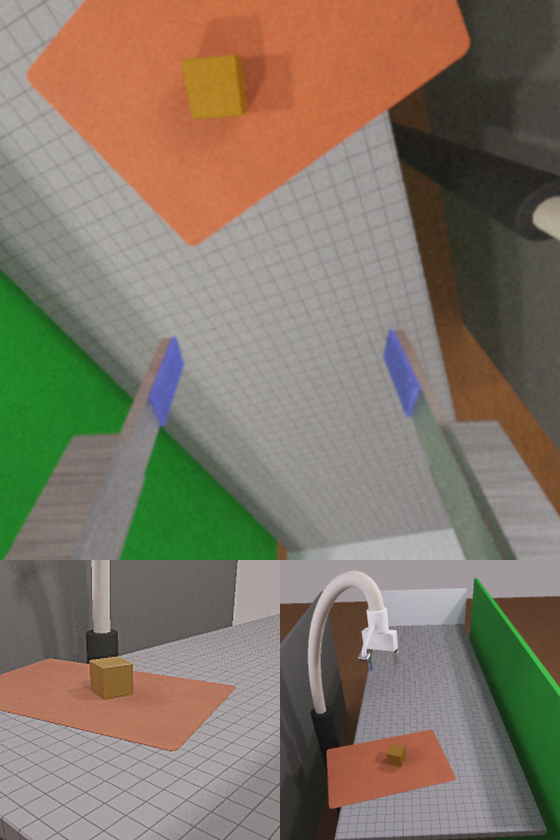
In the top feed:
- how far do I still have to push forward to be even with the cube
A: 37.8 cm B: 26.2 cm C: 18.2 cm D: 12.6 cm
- B
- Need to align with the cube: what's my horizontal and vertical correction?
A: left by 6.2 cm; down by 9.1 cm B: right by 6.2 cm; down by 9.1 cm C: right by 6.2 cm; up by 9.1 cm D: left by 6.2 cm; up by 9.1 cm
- D
